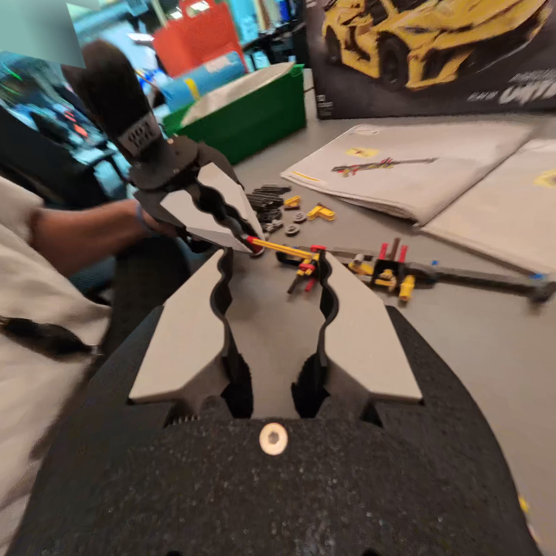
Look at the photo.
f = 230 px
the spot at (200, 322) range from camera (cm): 8
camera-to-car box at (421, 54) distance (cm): 34
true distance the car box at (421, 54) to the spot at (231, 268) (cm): 45
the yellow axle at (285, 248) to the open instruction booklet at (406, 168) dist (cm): 23
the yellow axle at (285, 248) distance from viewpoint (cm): 19
